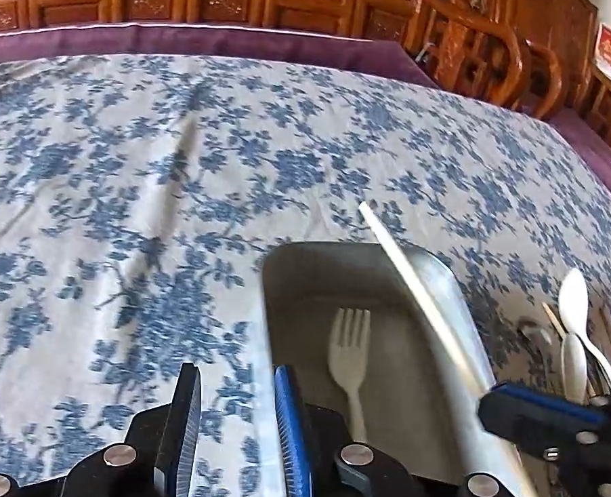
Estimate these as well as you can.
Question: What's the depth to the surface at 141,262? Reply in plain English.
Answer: The depth at the surface at 141,262 is 0.266 m.

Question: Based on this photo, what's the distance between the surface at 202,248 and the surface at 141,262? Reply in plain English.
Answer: From the surface at 202,248 to the surface at 141,262 it is 0.044 m.

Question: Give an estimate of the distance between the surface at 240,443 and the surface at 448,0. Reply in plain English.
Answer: The vector from the surface at 240,443 to the surface at 448,0 has a length of 1.411 m.

